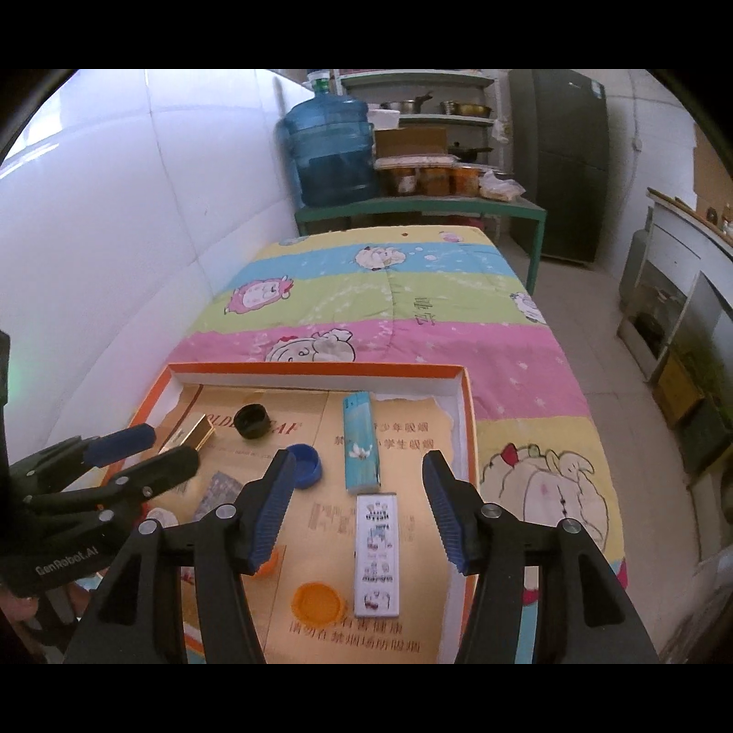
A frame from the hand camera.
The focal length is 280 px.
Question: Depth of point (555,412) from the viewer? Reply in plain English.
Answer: Around 7.8 inches.

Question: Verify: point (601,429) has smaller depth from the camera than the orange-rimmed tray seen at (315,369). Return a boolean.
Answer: False

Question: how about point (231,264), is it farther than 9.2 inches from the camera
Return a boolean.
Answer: True

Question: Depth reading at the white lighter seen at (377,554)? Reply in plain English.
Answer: I'd estimate 5.4 inches.

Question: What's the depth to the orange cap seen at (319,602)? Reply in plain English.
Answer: It's about 4.9 inches away.

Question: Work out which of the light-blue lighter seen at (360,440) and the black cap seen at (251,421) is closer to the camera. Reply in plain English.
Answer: The closer one is the light-blue lighter.

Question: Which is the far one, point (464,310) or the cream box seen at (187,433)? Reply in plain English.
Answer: point (464,310)

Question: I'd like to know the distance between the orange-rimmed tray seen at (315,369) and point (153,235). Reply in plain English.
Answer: 13.3 inches or so.

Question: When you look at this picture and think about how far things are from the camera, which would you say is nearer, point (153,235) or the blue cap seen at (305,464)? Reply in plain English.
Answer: Looks like the blue cap seen at (305,464).

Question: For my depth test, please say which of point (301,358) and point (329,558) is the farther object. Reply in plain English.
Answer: Point (301,358) is the farther one.

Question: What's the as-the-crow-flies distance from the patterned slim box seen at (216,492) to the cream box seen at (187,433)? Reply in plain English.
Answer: The distance is about 2.7 inches.

